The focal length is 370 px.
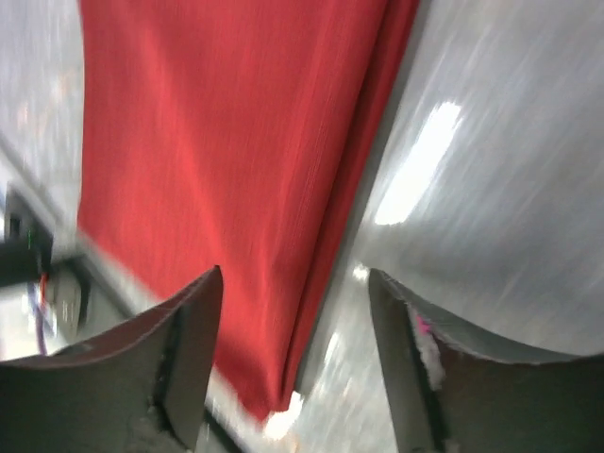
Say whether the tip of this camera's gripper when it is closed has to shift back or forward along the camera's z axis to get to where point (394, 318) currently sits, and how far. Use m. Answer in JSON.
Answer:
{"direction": "back", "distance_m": 0.037}

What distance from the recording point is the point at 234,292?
21.7 cm

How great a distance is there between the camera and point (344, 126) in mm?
156

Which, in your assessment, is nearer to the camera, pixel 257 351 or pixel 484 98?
pixel 484 98

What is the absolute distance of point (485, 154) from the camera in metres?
0.130

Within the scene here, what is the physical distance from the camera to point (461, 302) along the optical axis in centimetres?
14.3

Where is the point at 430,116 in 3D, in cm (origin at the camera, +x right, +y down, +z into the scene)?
(5.0, -4.2, 14.0)

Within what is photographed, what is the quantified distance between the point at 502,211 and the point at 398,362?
0.216ft

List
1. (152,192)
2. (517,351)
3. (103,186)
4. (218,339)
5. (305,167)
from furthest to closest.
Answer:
(103,186), (152,192), (218,339), (305,167), (517,351)

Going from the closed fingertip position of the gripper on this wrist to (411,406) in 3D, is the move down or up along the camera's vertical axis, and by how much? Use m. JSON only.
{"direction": "down", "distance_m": 0.027}

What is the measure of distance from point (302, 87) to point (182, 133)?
96mm

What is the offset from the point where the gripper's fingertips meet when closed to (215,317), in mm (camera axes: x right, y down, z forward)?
(-30, 13, -11)

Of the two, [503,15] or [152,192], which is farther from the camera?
[152,192]

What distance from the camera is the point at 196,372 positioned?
11.3 centimetres

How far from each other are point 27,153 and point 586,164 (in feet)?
1.613

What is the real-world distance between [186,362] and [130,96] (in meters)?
0.224

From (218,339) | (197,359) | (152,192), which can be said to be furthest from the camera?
(152,192)

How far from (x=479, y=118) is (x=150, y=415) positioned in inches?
5.28

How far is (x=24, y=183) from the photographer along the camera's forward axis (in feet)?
1.396

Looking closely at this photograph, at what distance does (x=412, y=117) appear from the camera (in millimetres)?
144

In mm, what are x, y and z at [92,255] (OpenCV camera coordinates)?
(-192, 26, 340)

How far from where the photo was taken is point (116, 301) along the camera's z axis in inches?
12.72

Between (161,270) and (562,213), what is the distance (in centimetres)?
24.2

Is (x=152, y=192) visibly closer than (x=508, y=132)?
No

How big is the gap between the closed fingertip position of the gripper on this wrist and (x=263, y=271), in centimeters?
5.4

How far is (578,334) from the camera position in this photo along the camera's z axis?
0.121 meters

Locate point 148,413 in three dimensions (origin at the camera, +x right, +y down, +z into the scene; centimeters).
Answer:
(-3.2, 4.0, 7.8)
